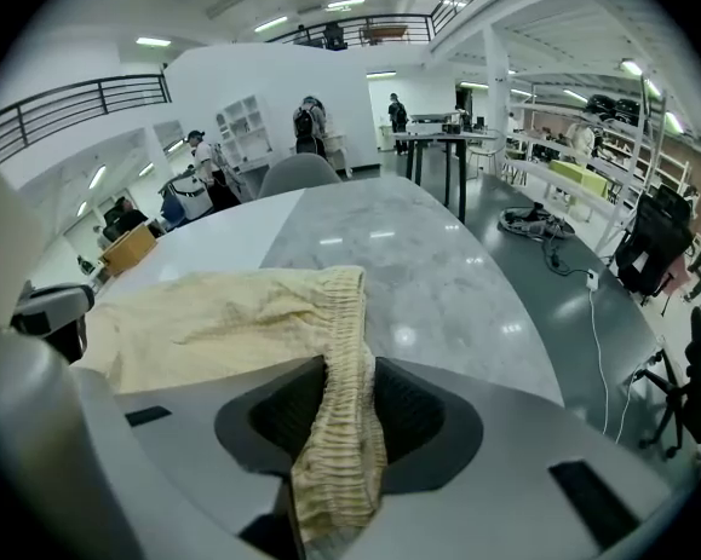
Estimate how far the spot at (223, 148) lies from the spot at (335, 286) in the physical scene.
a) 7 ft b) 4 ft c) 15 ft
Answer:
c)
Roughly how far is the spot at (388, 132) from the spot at (337, 257) in the actual scene?
a) 19 ft b) 9 ft c) 4 ft
Answer:
a)
Where along the depth axis is the spot at (388, 132), counting from the camera?
a) 14 ft b) 7 ft c) 3 ft d) 27 ft
Answer:
a)
